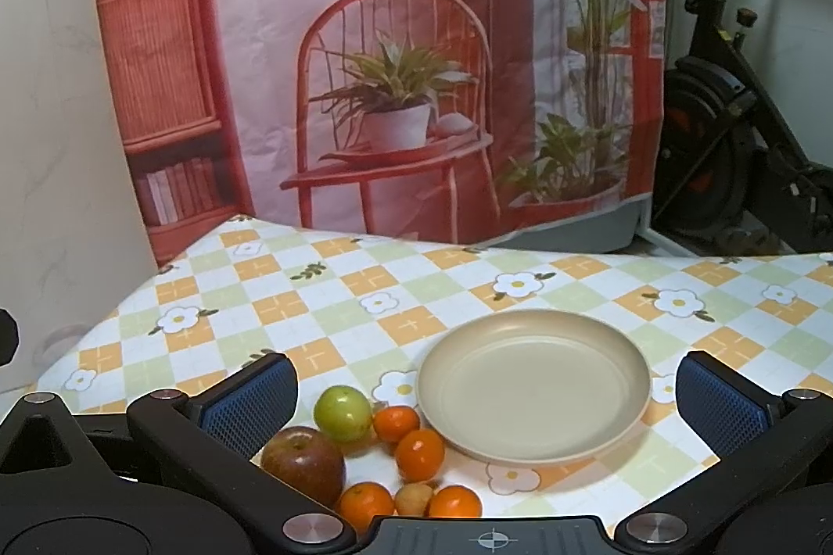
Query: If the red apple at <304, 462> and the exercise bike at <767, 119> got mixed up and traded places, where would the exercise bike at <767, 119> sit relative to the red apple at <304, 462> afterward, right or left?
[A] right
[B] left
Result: B
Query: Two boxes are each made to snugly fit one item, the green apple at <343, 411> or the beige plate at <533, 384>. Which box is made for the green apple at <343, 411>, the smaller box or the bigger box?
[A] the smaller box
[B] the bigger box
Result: A
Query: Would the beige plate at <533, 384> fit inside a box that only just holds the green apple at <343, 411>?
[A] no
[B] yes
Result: A
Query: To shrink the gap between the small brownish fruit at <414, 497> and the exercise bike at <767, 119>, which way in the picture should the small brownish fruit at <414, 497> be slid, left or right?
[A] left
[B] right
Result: B
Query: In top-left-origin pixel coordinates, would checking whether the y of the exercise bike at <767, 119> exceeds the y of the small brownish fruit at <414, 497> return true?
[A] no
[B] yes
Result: A
